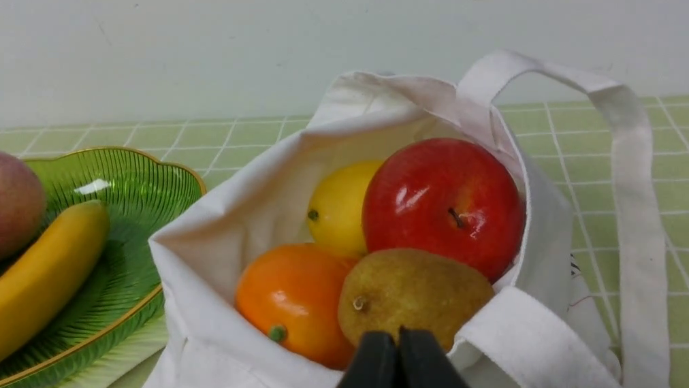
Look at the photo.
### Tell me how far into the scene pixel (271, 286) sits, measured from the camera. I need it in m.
approximately 0.258 meters

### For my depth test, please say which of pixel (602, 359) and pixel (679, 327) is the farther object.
pixel (679, 327)

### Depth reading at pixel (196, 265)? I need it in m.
approximately 0.286 meters

